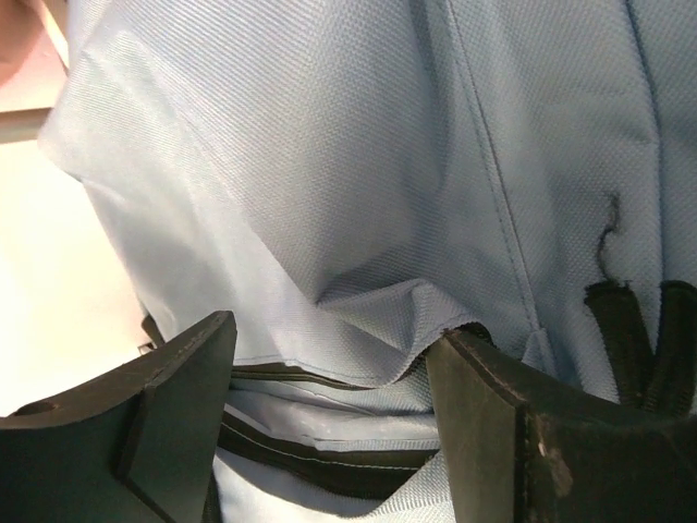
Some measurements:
Prompt: Do you think the spot at (594,362) or the spot at (244,303) is closer to the camera? Format: JSON
Response: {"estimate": "spot at (594,362)"}

Prompt: Need the closer of the spot at (222,375) and the spot at (665,292) to the camera. Format: JSON
Response: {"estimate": "spot at (665,292)"}

Prompt: Quick one: depth of the spot at (383,24), in metres? Roughly is fine. Format: JSON
Response: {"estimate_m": 0.11}

Prompt: Q: distance between the spot at (222,375) and the spot at (244,303), in metres? Roughly is fine. Format: JSON
Response: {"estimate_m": 0.05}

